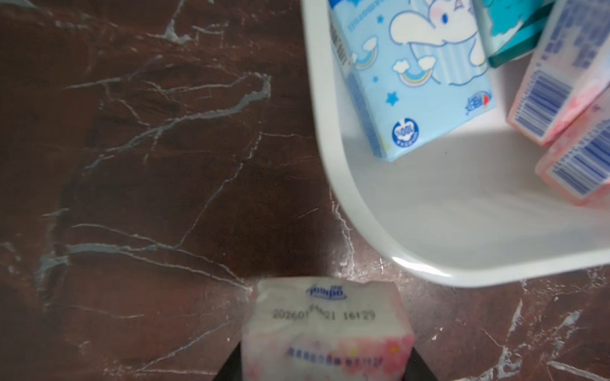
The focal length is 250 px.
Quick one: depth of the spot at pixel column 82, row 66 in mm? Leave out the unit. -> 115
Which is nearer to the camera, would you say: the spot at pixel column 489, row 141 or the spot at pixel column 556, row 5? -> spot at pixel column 556, row 5
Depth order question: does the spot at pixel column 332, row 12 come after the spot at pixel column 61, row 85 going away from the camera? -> No
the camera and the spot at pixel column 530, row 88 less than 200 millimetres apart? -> Yes
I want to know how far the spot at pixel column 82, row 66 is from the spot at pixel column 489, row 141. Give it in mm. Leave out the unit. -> 198
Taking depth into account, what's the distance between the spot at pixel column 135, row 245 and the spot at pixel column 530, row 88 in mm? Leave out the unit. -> 199
